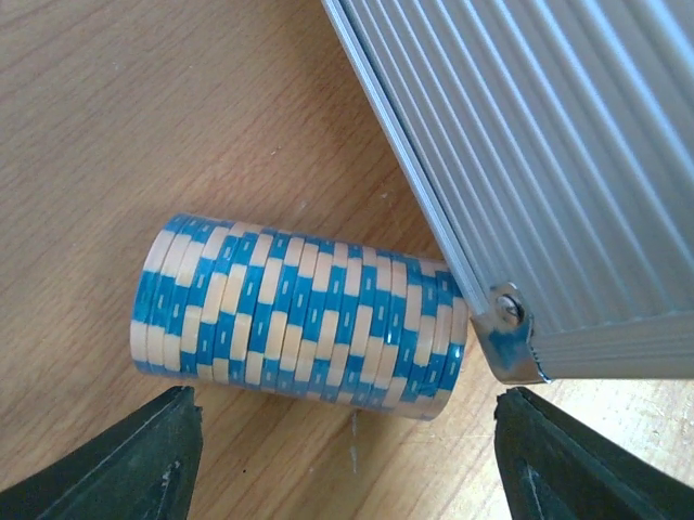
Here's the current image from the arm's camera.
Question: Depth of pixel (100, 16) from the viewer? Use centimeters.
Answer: 14

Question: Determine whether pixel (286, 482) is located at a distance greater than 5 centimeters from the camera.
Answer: Yes

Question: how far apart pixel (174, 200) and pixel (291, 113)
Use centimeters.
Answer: 5

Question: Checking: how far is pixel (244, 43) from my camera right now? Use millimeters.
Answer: 148

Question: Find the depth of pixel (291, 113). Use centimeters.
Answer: 14

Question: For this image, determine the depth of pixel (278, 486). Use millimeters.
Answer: 113

